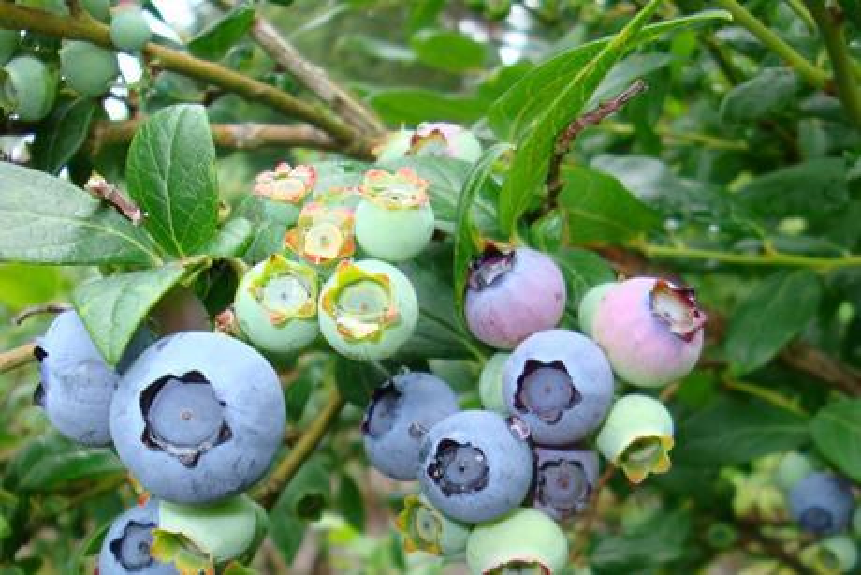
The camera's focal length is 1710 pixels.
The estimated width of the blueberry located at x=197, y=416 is 1.6 cm.
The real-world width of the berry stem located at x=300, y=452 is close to 0.2 cm.
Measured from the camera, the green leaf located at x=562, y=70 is 18.0 cm away.
